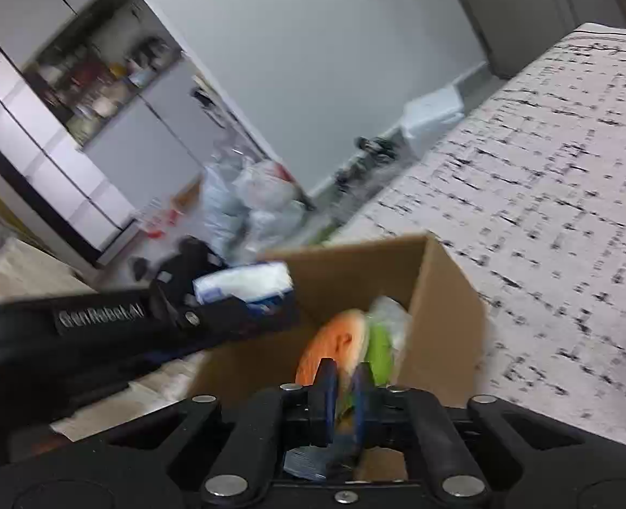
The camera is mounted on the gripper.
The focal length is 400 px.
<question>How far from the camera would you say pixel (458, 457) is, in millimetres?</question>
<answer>62 millimetres.</answer>
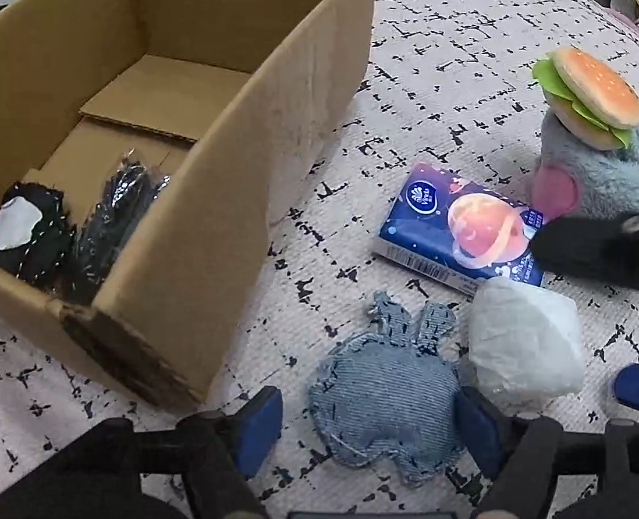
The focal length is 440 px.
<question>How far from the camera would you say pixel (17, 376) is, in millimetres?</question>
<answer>150 millimetres.</answer>
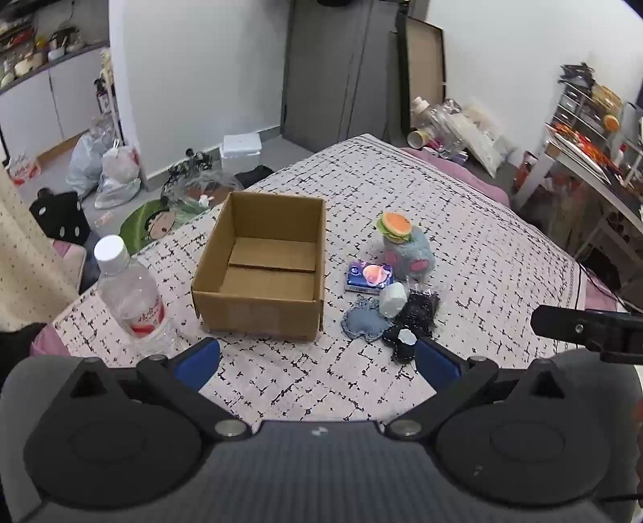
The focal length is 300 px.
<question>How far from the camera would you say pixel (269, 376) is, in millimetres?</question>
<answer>357 millimetres.</answer>
